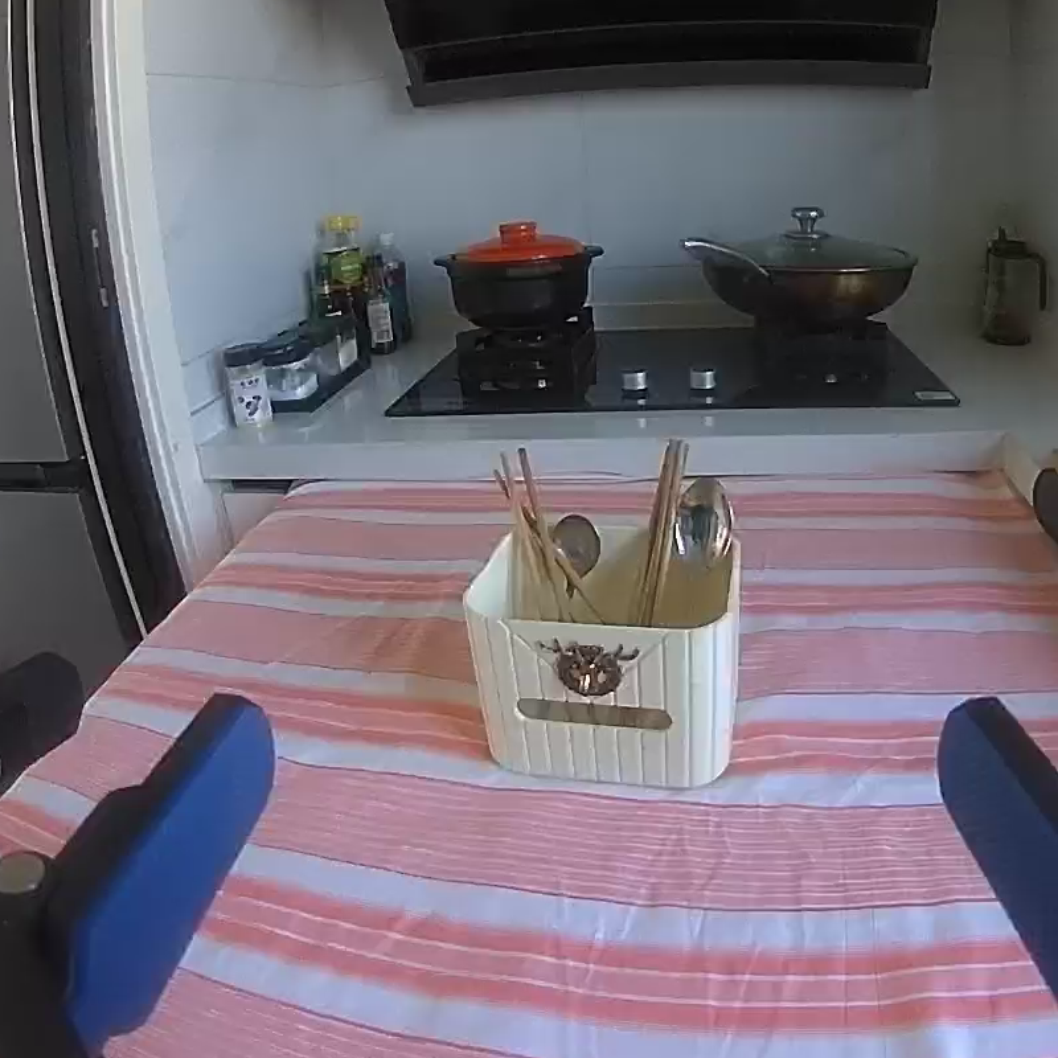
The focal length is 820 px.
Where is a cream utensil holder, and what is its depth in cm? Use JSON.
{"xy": [627, 704], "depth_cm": 46.8}
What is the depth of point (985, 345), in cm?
124.2
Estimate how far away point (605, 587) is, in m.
0.57
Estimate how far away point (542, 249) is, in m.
1.13
